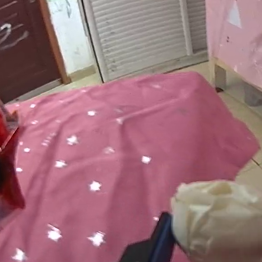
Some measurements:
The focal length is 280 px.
### Depth estimate for point column 38, row 62, please.
260.3 centimetres.

### Is point column 126, row 14 in front of point column 170, row 248, as seen from the camera? Reply YES or NO.
NO.

### what depth is the tissue wad located at column 228, row 231 at
8.7 centimetres.

